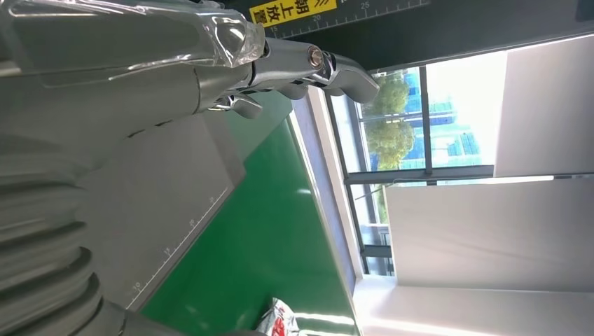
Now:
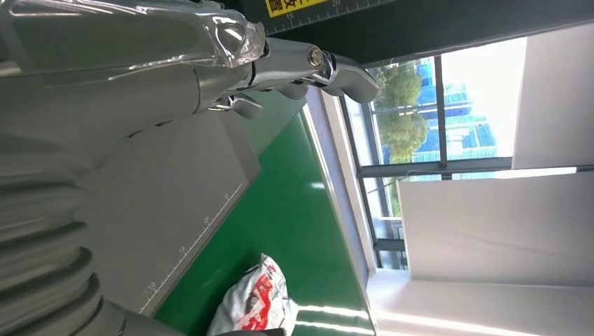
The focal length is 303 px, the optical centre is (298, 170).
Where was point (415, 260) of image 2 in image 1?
[402, 266]
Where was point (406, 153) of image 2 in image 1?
[393, 161]
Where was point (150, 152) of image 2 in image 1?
[137, 155]
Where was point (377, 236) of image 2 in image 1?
[364, 242]
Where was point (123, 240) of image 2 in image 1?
[109, 240]
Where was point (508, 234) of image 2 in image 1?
[492, 240]
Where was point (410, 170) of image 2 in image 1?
[396, 178]
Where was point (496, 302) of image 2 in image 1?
[480, 308]
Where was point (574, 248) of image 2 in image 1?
[553, 254]
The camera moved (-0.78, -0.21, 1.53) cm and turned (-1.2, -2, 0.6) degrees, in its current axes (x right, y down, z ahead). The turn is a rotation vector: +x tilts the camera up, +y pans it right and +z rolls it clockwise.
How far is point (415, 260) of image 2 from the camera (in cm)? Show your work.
In image 1: (402, 266)
Lens distortion: small
With the camera's turn undone = (402, 266) rotated by (1.2, 2, -0.6) degrees = (414, 259)
Shift in x = 414 - 415 = -1 px, too small to triangulate
Estimated depth: about 299.6 cm
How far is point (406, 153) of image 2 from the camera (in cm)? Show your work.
In image 1: (393, 161)
Lens distortion: small
With the camera's turn undone = (393, 161) rotated by (1.2, 2, -0.6) degrees = (405, 153)
Shift in x = 405 - 406 = -1 px, too small to triangulate
Estimated depth: about 286.2 cm
